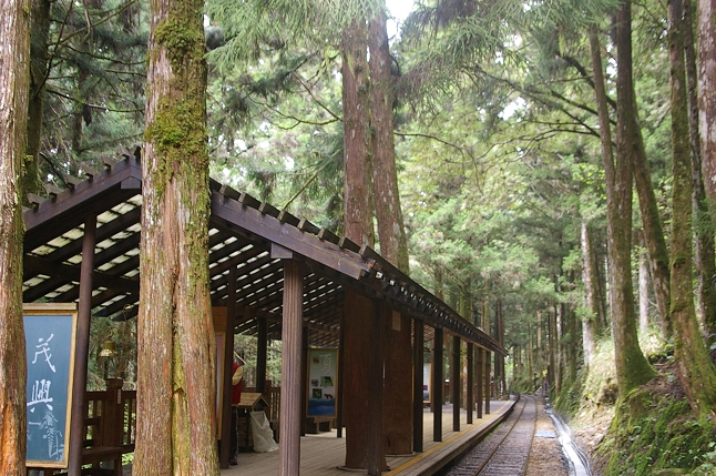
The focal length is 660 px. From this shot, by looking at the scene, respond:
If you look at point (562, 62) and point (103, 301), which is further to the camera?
point (562, 62)

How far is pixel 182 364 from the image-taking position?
604cm

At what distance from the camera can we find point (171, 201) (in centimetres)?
628

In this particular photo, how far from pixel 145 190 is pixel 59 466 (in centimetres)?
325

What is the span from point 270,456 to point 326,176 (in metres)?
6.79

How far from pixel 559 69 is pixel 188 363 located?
43.8ft

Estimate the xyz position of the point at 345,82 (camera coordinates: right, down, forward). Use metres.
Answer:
(-0.24, -3.00, 12.93)

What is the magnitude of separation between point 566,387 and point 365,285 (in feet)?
83.6

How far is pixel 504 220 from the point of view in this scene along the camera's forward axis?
28.8m

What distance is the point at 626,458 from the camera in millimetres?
10889

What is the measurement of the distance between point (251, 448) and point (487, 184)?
14289 mm

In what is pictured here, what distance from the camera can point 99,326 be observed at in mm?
14960

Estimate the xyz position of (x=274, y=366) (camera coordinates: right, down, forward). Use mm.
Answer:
(-3249, 5005, 25708)

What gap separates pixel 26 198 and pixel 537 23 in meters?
7.56

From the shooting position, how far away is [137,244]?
850cm

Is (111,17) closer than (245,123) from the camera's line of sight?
Yes

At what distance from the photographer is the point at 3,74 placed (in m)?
4.87

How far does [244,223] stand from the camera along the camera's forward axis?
22.5 ft

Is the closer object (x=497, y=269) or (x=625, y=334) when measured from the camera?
(x=625, y=334)

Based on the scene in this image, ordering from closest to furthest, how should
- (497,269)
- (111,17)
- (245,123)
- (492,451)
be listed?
(111,17)
(245,123)
(492,451)
(497,269)

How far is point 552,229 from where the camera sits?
105 ft

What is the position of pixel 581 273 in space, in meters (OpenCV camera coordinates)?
(11.67, 1.86, 34.27)

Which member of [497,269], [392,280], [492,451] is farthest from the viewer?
[497,269]
